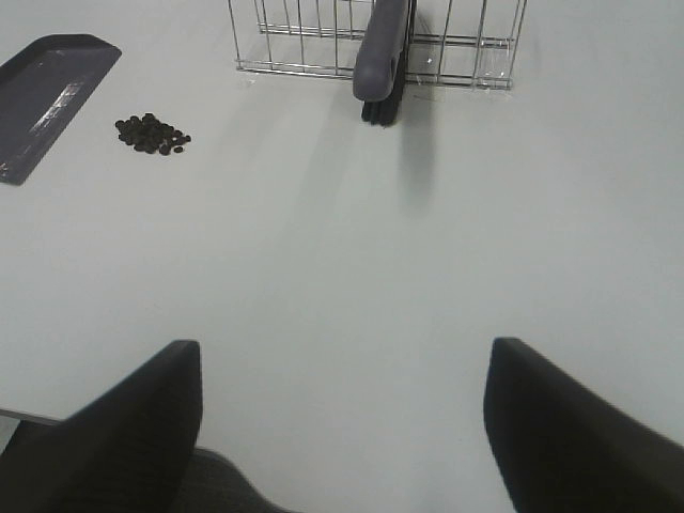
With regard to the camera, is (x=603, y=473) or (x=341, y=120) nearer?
(x=603, y=473)

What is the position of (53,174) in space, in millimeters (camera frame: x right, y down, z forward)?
(-264, -58, 494)

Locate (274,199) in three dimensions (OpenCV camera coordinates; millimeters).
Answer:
(-60, -34, 469)

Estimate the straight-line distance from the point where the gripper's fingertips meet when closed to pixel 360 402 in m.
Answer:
0.246

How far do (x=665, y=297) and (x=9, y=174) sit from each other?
0.561m

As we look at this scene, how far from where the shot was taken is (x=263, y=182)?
482mm

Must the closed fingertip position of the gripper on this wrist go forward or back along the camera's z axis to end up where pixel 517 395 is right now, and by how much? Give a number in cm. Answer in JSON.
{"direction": "back", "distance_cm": 1.8}

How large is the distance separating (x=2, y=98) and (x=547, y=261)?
0.560 m

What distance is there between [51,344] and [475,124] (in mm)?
410

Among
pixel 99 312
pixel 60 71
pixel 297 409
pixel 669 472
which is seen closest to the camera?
pixel 669 472

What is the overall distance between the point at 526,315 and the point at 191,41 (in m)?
0.483

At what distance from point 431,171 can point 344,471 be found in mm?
269

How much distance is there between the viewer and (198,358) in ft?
0.391

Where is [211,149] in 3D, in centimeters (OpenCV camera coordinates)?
(-12.5, -8.5, 51.1)

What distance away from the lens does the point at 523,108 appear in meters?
0.538

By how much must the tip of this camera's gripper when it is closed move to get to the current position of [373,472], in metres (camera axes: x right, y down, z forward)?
(0.019, 0.111, 0.206)

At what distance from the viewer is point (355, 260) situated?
1.394ft

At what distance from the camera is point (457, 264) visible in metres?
0.420

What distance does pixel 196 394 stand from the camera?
11.5 centimetres

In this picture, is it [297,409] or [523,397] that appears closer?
[523,397]

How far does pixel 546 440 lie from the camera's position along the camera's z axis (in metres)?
0.092

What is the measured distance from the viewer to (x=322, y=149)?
0.508 metres

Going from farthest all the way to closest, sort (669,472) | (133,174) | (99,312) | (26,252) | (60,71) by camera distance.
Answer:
(60,71)
(133,174)
(26,252)
(99,312)
(669,472)

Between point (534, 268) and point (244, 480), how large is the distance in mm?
258

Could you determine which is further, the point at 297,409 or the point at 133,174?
the point at 133,174

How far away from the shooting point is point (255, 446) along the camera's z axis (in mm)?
338

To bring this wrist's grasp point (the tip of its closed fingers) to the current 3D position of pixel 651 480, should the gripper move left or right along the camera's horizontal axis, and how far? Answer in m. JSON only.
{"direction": "right", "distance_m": 0.038}
